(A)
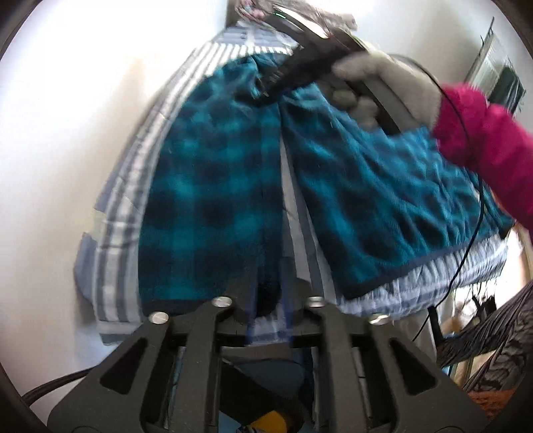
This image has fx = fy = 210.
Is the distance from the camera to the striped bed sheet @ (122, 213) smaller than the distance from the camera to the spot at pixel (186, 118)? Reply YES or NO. YES.
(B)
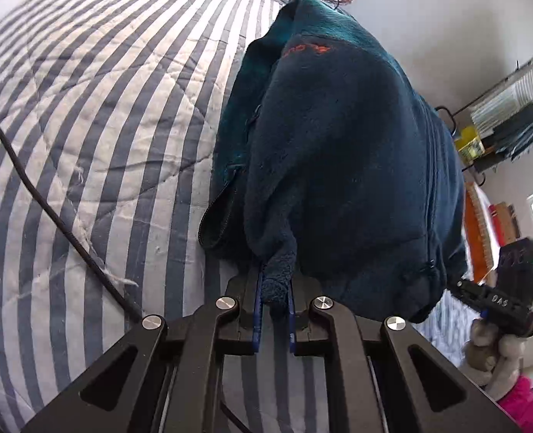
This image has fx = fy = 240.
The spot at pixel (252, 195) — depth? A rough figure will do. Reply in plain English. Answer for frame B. The spot at pixel (252, 195) lies at roughly 109 millimeters from the camera.
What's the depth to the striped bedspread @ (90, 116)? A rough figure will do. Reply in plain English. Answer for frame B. The camera is separated from the striped bedspread @ (90, 116) by 108 millimeters.
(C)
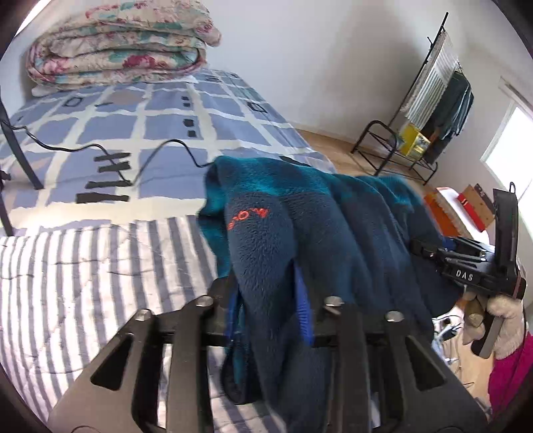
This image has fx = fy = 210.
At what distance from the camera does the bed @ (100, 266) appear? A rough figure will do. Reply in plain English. The distance from the camera to the bed @ (100, 266) is 145 millimeters.
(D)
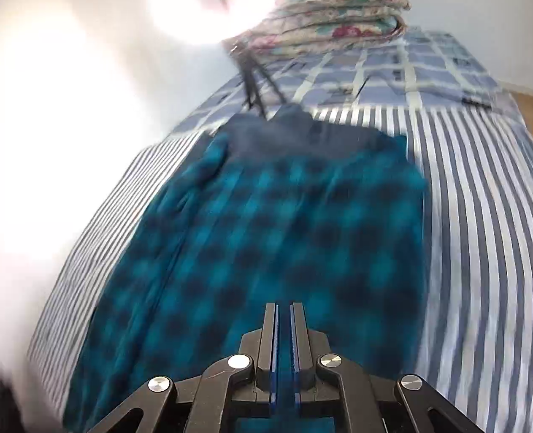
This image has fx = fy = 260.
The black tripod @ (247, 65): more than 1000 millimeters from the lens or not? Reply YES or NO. NO.
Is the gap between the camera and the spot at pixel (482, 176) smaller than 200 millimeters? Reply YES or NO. NO.
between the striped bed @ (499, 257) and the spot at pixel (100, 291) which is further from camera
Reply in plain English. Ranking the striped bed @ (499, 257) and the spot at pixel (100, 291) by depth, the farther comes out as the spot at pixel (100, 291).
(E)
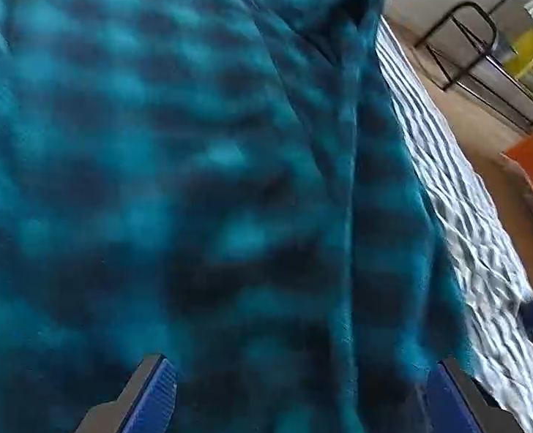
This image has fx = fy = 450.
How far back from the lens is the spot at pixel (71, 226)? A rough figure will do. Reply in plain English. The estimated depth of the spot at pixel (71, 226) from the camera is 175 millimeters.
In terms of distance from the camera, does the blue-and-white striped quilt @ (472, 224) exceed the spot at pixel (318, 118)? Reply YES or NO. YES.
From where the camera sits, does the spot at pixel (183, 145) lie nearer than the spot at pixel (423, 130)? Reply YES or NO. YES.
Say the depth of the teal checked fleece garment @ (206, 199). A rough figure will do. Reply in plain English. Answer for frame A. The distance from the camera to the teal checked fleece garment @ (206, 199) is 180 millimeters.
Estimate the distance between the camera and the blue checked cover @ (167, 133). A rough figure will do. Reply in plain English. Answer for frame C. In camera coordinates, the blue checked cover @ (167, 133) has a depth of 337 millimeters.
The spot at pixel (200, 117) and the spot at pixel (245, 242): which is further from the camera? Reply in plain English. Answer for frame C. Between the spot at pixel (200, 117) and the spot at pixel (245, 242), the one lying at greater depth is the spot at pixel (200, 117).
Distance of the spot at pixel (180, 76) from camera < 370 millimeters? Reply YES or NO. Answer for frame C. NO.
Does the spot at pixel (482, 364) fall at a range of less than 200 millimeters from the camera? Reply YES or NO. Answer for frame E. NO.
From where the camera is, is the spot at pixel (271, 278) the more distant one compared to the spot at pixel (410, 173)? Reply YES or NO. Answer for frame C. NO.
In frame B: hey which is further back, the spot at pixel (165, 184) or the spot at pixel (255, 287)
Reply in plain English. Of the pair the spot at pixel (165, 184) and the spot at pixel (255, 287), the one farther out is the spot at pixel (165, 184).
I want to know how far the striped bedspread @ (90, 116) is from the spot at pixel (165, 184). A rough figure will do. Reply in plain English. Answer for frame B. The segment joining the striped bedspread @ (90, 116) and the spot at pixel (165, 184) has a length of 73 millimeters.
